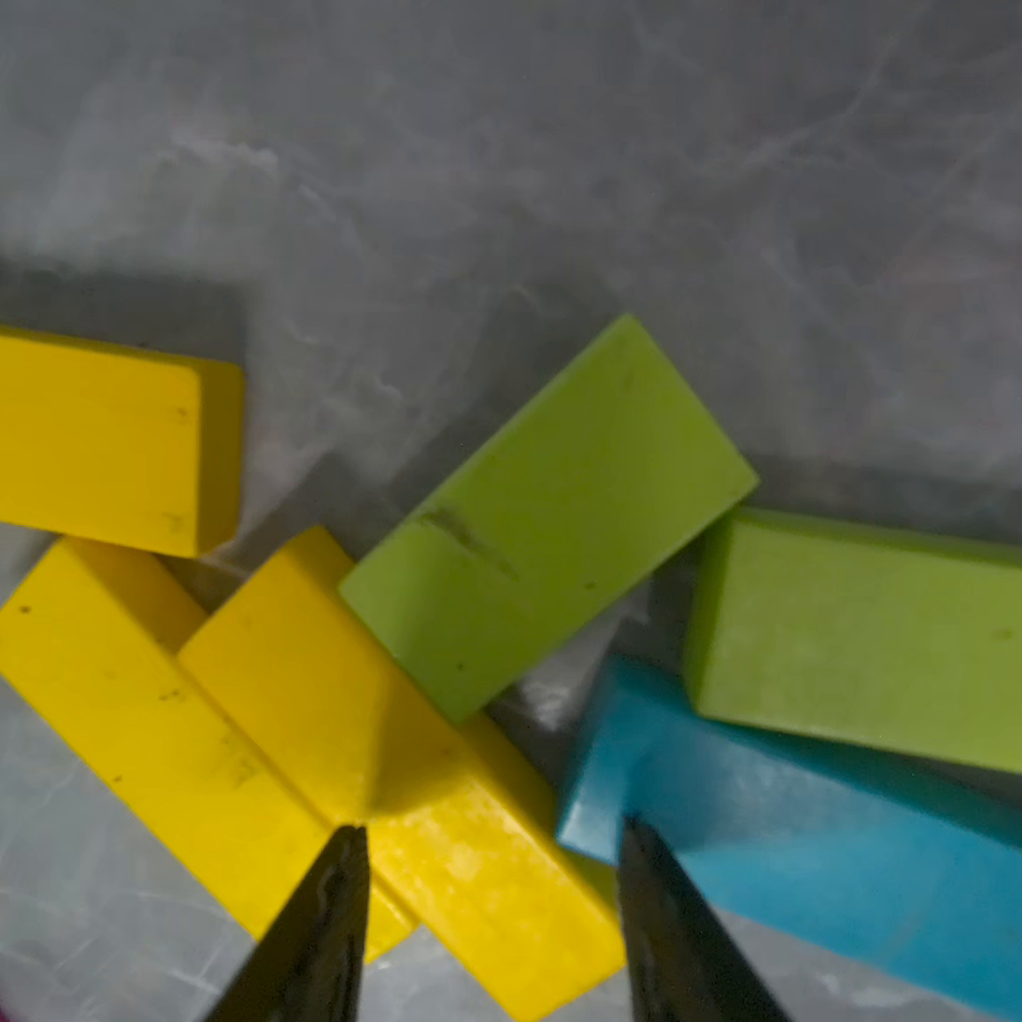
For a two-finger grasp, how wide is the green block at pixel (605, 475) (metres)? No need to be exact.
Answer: Around 0.03 m, I'd say.
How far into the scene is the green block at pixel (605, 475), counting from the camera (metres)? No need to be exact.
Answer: Looks like 0.09 m.
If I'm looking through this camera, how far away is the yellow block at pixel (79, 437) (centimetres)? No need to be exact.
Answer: Approximately 10 cm.
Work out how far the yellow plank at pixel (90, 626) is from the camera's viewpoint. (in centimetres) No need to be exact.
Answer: The depth is 11 cm.
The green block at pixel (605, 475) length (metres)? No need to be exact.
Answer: Estimated 0.06 m.
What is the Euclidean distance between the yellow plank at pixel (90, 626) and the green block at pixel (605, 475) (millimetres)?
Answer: Best guess: 93 mm.
